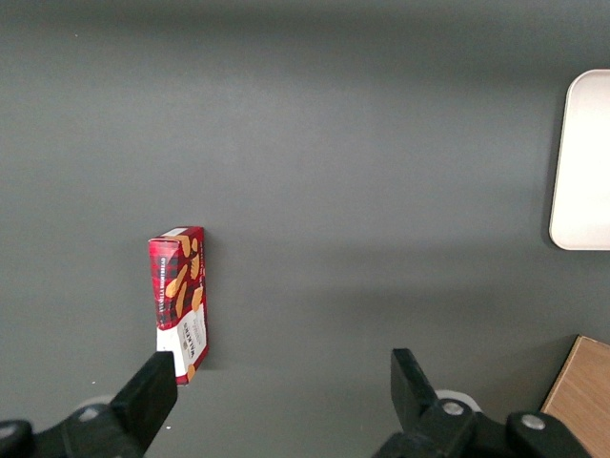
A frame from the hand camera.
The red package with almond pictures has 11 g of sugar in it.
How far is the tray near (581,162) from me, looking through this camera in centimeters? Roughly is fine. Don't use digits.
Fifty-three centimetres
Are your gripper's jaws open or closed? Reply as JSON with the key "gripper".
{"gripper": "open"}
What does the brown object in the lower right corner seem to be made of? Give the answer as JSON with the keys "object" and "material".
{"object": "brown object in the lower right corner", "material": "wood or wood-look board"}
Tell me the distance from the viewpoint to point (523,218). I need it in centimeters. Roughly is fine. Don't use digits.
Fifty-five centimetres
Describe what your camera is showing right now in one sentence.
A grey surface with a red package with almond pictures standing on it, part of a pale tray-like object at the right edge, a brown wood-look object in the lower right corner, and black gripper parts along the bottom.
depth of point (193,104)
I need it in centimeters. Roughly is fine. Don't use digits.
Fifty-one centimetres
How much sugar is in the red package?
11 g
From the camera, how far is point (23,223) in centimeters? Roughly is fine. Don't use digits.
Fifty-four centimetres
